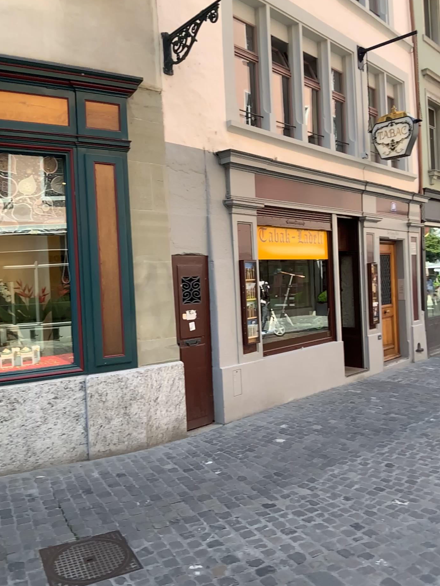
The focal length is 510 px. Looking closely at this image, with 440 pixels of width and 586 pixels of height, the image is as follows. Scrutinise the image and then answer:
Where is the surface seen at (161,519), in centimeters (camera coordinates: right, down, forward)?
(-39, 154, 348)

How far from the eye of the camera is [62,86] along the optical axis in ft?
15.0

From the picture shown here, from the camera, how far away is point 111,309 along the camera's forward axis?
4874 mm

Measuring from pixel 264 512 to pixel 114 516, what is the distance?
3.40 feet

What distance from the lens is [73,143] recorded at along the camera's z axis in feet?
15.3

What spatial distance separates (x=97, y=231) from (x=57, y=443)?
197 centimetres

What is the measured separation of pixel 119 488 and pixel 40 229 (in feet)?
7.89

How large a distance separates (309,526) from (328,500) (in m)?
0.42

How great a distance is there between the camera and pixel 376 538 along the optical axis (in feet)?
10.4

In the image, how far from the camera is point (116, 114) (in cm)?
496

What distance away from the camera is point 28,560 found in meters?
3.04

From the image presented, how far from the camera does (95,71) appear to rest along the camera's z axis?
4791mm

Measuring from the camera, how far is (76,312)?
472 cm

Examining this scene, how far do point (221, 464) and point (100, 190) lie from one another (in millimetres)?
2747

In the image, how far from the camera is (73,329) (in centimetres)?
474

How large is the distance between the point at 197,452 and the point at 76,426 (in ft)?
3.74

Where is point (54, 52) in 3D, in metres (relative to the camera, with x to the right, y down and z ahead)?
(-1.53, -2.23, 4.71)

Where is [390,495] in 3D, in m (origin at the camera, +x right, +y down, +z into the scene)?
(1.25, 1.49, 3.74)
